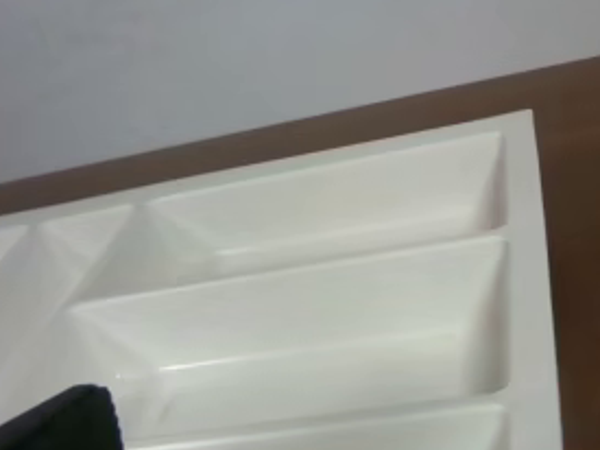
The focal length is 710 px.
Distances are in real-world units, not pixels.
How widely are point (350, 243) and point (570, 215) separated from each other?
0.141 metres

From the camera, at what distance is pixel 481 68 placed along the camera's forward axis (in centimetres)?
59.2

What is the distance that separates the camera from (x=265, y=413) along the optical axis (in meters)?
0.360

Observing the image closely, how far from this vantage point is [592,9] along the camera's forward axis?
53.9 centimetres

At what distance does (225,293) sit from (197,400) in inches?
2.19

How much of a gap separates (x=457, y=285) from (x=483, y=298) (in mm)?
14

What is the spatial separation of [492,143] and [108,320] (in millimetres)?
235

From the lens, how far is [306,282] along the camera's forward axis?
1.203 feet

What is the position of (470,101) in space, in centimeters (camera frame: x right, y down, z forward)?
(14.1, -10.2, 56.7)

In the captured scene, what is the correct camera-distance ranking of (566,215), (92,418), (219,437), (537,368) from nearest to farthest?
(92,418)
(537,368)
(219,437)
(566,215)

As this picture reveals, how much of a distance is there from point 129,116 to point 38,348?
0.335 m

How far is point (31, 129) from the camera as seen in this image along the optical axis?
73.4 centimetres

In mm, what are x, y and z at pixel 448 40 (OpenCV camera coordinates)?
(127, -158, 586)

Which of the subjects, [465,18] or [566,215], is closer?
[566,215]

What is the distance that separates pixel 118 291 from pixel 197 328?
2.67 inches

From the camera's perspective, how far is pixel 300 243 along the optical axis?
47.7cm

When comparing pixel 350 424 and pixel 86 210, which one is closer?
pixel 350 424

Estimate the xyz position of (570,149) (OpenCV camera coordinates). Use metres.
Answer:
(0.182, -0.050, 0.453)

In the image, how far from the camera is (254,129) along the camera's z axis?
675 millimetres

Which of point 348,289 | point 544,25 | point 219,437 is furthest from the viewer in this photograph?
point 544,25

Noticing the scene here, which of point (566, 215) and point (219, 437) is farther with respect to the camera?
point (566, 215)

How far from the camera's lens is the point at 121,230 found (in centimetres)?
48.1

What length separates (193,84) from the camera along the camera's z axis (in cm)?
66.9
